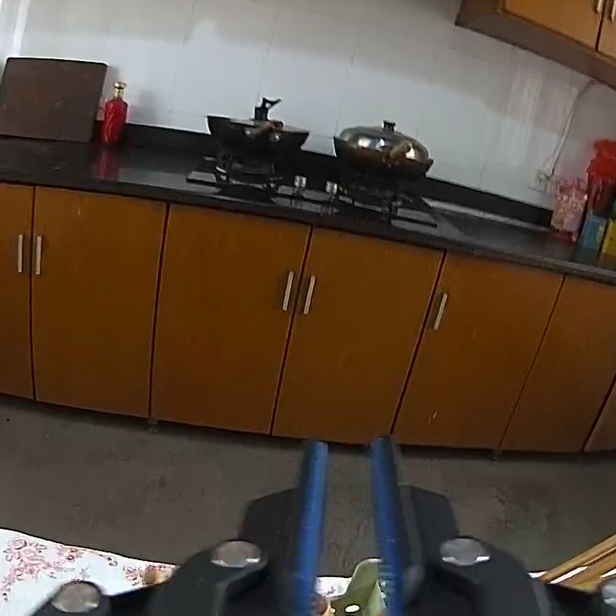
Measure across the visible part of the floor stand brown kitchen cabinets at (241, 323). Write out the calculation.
Real size ≈ 37.3 cm
Edges: (157, 310), (289, 331)
Size in the image = √((289 − 157)² + (331 − 310)²) = 134 px
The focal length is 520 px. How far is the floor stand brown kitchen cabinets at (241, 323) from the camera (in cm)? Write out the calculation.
Depth = focal length × real size / size in the image = 520 × 37.3 / 134 = 144.7 cm
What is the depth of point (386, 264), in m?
1.421
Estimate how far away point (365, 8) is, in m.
1.631
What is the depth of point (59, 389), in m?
1.408
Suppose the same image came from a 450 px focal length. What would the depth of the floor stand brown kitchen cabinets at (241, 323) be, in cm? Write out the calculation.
Depth = focal length × real size / size in the image = 450 × 37.3 / 134 = 125.3 cm
